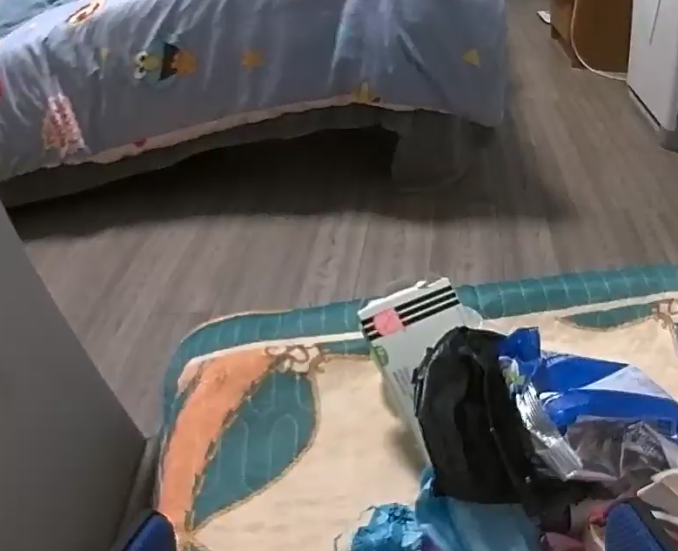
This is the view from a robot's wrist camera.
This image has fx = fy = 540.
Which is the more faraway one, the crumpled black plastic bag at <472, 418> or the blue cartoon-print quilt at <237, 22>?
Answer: The blue cartoon-print quilt
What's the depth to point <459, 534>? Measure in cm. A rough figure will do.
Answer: 25 centimetres
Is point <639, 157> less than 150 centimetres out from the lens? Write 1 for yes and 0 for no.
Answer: 1
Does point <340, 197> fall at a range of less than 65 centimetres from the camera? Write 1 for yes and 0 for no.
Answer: 0
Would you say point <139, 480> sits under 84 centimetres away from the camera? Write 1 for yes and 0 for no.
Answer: 1
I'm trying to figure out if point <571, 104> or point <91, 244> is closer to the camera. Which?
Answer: Point <91, 244>
